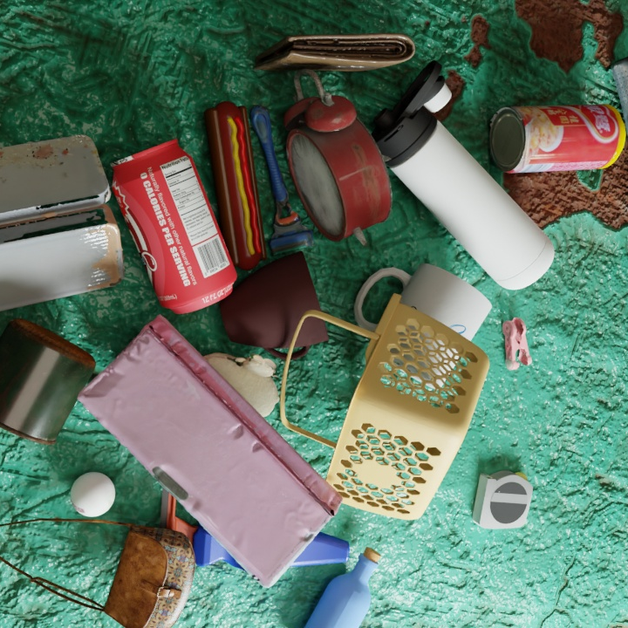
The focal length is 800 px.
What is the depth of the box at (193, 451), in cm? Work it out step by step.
Edges: (119, 356), (305, 547)
Physical size ~ 23.0 cm
Size in the image = sqrt((305 - 119)**2 + (547 - 356)**2) = 267 px
Depth = focal length * physical size / size in the image = 800 * 23.0 / 267 = 68.9 cm
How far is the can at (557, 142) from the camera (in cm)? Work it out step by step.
Edges: (489, 139), (626, 137)
Physical size ~ 14.1 cm
Size in the image = sqrt((626 - 489)**2 + (139 - 137)**2) = 137 px
Depth = focal length * physical size / size in the image = 800 * 14.1 / 137 = 82.3 cm
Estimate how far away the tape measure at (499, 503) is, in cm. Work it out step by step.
Edges: (475, 499), (531, 498)
Physical size ~ 6.3 cm
Size in the image = sqrt((531 - 475)**2 + (499 - 498)**2) = 56 px
Depth = focal length * physical size / size in the image = 800 * 6.3 / 56 = 90.0 cm
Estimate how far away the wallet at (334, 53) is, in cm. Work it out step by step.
Edges: (259, 54), (415, 52)
Physical size ~ 14.0 cm
Size in the image = sqrt((415 - 259)**2 + (54 - 52)**2) = 156 px
Depth = focal length * physical size / size in the image = 800 * 14.0 / 156 = 71.8 cm
